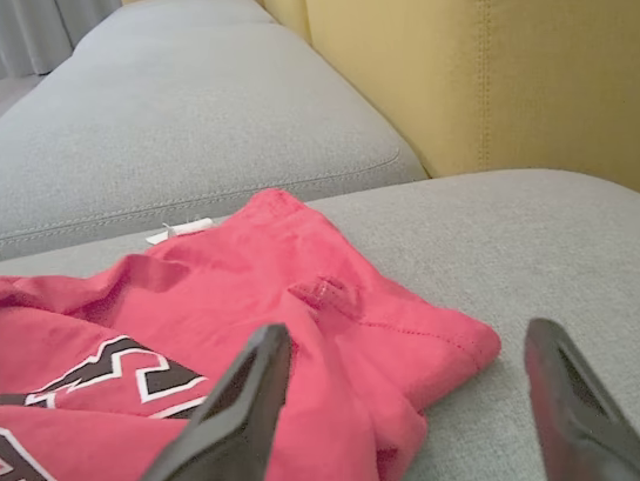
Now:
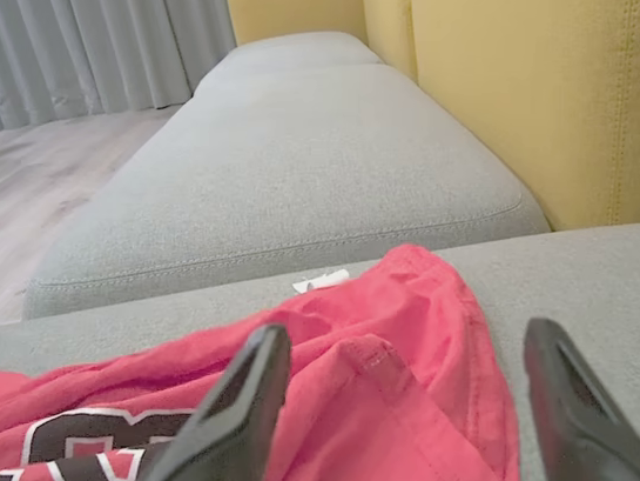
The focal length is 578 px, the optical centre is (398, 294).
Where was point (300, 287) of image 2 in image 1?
[159, 236]
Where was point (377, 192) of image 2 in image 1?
[252, 148]
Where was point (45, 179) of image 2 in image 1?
out of view
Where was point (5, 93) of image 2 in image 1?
out of view
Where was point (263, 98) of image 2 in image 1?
[142, 57]
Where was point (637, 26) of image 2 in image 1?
out of view
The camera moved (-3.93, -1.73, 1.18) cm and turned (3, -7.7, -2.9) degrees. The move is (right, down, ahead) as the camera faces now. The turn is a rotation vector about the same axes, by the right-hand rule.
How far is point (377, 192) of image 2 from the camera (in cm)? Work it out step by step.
Same point in image 1: (252, 148)
Lens distortion: small
With the camera's turn undone = (252, 148) rotated by (-3, 7.7, 2.9) degrees = (340, 178)
Disparity in x = 340 - 377 = -37 px
Pixels from centre = 340 - 398 = -58 px
Depth = (focal length × move right - pixels from centre × move ahead) / disparity = (578 × (-3.93) - (-58) × 1.18) / (-37) = (-2271.54 - (-68.44)) / (-37) = -2203.1 / (-37) = 59.5 cm
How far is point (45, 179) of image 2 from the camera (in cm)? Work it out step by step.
Same point in image 1: out of view, so can't triangulate
Estimated depth ≈ 221.9 cm
